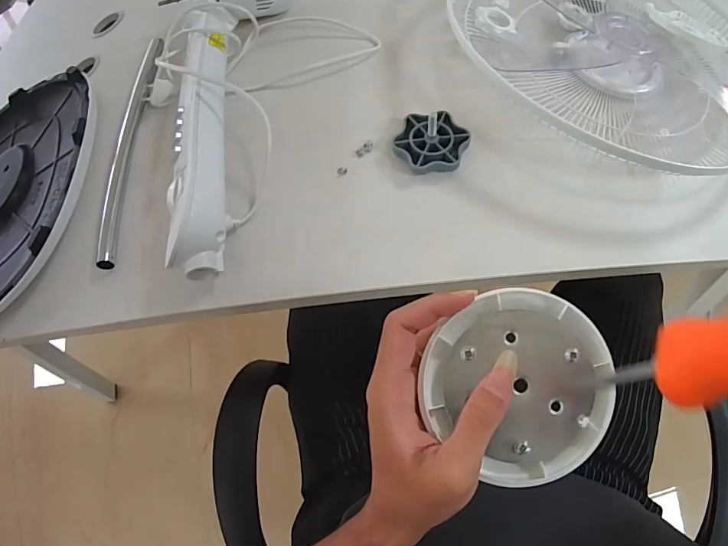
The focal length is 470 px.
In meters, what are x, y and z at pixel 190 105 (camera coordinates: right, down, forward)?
(-0.190, -0.175, 0.451)

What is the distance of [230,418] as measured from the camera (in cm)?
49.9

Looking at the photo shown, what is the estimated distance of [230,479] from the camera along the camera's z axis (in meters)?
0.466

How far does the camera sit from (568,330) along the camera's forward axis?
234 millimetres

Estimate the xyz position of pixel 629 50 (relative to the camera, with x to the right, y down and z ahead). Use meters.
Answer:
(0.310, -0.293, 0.475)

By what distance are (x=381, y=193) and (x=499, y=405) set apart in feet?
0.929

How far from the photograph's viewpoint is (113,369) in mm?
1241

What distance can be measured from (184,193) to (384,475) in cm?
31.0

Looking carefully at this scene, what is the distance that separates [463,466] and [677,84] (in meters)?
0.578

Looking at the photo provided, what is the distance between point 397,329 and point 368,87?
375 mm

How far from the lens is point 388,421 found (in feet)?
0.748

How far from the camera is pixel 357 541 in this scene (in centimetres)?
25.4

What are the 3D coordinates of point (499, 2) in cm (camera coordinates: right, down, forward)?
(15.3, -36.1, 52.8)

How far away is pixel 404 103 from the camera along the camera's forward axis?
20.01 inches

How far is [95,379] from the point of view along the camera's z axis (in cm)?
123.3

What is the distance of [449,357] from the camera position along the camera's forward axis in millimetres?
242
